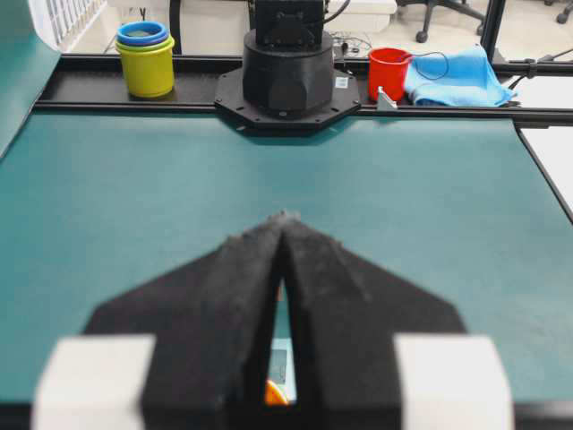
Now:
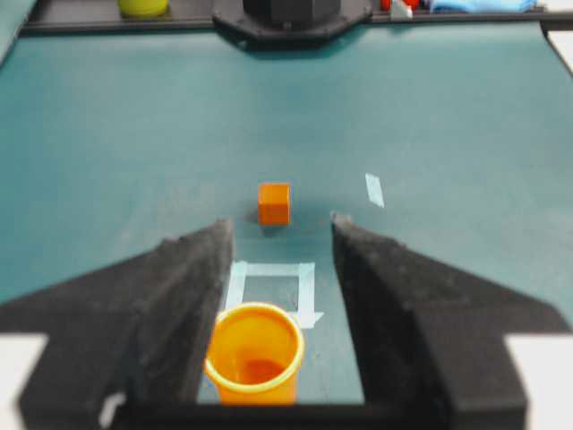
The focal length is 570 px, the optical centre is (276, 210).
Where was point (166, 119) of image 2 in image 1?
[168, 196]
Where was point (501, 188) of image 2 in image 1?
[474, 274]
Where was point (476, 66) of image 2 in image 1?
[454, 159]
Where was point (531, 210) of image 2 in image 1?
[501, 295]
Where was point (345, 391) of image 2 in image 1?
out of view
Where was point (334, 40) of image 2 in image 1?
[325, 129]
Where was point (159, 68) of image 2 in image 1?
[163, 148]
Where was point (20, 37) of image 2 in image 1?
[33, 113]
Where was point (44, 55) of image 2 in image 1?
[55, 130]
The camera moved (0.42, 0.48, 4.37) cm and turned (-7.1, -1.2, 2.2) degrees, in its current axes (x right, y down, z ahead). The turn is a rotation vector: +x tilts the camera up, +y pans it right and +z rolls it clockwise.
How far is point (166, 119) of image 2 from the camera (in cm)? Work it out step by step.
In image 1: (168, 196)
Lens distortion: small
With the camera's turn undone = (168, 196) rotated by (7.1, 1.2, -2.2) degrees = (177, 129)
Parallax in x = 177 - 166 = 11 px
Pixels from centre = 177 - 276 = -99 px
Depth = (focal length * move right - pixels from centre * move ahead) / parallax = (570 * 0.42 - (-99) * 4.37) / 11 = (239.4 - (-432.63)) / 11 = 672.03 / 11 = 61.1 cm
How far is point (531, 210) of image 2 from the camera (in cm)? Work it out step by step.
In image 1: (501, 295)
Lens distortion: small
With the camera's turn undone = (501, 295) rotated by (7.1, 1.2, -2.2) degrees = (514, 215)
Parallax in x = 514 - 531 = -17 px
Pixels from centre = 514 - 276 = 238 px
Depth = (focal length * move right - pixels from centre * move ahead) / parallax = (570 * 0.42 - 238 * 4.37) / (-17) = (239.4 - 1040.06) / (-17) = -800.66 / (-17) = 47.1 cm
